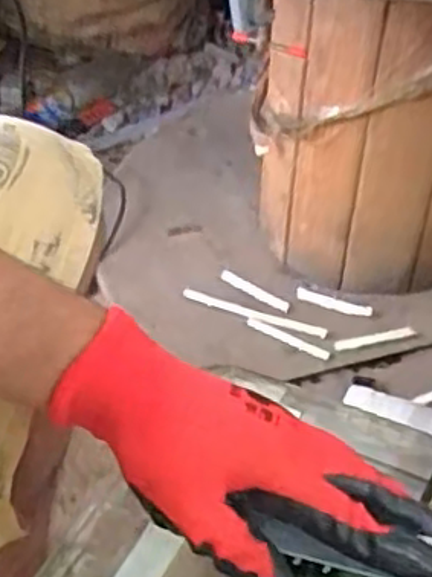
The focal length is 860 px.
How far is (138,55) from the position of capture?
1.550m

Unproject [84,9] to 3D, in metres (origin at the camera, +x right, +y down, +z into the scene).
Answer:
(-0.216, -0.446, 1.447)

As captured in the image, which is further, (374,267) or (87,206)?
(374,267)

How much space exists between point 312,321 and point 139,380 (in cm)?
67.3

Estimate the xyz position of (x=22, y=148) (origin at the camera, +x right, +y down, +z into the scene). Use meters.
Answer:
(-0.106, -0.075, 0.471)

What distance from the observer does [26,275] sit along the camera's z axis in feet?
1.359

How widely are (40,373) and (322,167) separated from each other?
0.664m

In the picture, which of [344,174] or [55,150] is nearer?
[55,150]

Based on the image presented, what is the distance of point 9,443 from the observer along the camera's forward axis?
0.477m

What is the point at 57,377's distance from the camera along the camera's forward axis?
392 mm

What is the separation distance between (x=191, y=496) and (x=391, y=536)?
0.091 m

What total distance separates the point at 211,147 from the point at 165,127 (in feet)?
0.317

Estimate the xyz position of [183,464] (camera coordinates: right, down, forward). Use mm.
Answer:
(-15, 82, 393)

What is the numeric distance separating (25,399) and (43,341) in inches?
1.30

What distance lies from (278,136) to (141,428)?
2.236 feet

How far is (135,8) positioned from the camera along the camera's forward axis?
4.780ft

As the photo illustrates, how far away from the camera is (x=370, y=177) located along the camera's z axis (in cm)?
99.6

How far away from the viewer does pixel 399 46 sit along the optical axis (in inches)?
34.90

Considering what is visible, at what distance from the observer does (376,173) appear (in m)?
0.994

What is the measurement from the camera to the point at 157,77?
5.078 ft
